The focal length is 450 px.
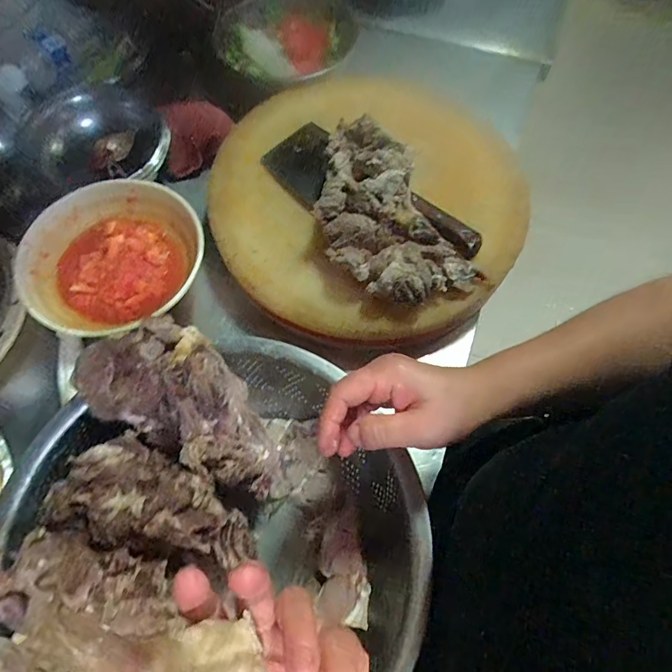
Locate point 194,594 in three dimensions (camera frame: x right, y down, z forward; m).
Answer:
(-0.070, 0.127, 0.223)

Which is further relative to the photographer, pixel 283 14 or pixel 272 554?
pixel 283 14

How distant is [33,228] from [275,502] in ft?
1.41

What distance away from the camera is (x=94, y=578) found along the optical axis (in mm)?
307

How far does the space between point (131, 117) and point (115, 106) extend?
27 mm

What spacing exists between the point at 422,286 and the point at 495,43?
1.918 feet

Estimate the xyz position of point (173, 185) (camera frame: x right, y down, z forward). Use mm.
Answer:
(-241, -222, 668)

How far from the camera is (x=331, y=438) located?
0.33m

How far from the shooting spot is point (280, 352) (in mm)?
457

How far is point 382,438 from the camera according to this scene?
0.32 m

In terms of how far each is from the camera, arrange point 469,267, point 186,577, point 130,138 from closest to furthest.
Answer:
point 186,577 < point 469,267 < point 130,138

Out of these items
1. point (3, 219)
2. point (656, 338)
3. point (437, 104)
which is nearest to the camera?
point (656, 338)

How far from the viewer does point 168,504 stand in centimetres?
33.1

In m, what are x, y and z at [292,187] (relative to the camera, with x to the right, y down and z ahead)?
(-0.057, -0.198, 0.598)

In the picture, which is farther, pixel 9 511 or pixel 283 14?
pixel 283 14

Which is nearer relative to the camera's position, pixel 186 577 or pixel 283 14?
pixel 186 577

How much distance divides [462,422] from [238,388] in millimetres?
183

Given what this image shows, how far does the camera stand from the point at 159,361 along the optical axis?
38.3 centimetres

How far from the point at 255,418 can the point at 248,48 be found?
61.1 cm

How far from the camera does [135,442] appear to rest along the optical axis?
0.40 metres

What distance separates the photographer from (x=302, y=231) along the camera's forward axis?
58.3cm

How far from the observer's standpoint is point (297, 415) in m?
0.52

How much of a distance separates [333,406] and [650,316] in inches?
10.19
